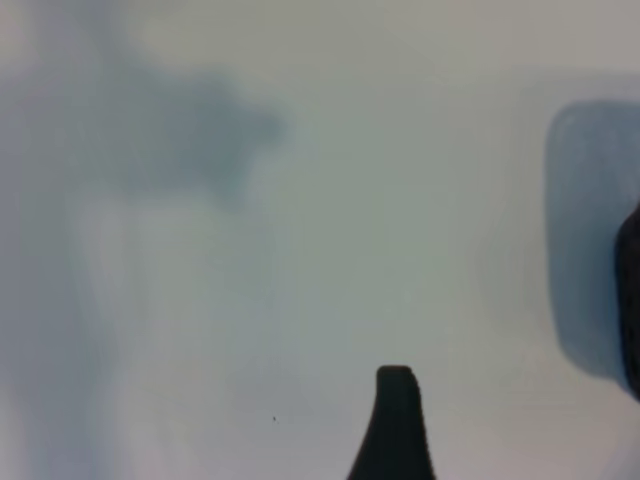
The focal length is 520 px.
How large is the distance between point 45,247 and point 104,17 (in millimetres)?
163

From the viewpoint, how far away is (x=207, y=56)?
0.370m

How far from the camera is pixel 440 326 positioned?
374 mm

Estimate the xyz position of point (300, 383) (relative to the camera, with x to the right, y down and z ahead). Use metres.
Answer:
(-0.018, 0.108, 0.356)

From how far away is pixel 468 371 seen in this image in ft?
1.226

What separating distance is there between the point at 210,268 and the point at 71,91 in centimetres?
15.3

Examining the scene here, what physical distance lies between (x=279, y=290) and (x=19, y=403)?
0.178 meters

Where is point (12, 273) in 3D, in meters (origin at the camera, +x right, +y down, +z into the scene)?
(-0.203, 0.030, 0.337)

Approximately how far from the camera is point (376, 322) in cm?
36.8

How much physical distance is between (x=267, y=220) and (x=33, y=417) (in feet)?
0.636

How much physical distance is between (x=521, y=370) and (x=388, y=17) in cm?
28.2

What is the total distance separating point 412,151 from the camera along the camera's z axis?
15.16 inches

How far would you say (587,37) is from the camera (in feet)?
1.376

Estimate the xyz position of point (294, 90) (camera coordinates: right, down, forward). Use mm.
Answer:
(-23, -99, 377)

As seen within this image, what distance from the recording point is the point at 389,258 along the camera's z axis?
0.374m

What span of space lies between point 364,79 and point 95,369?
0.274 m

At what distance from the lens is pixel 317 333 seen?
36.1 cm

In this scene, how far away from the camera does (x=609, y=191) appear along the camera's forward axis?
40.6cm
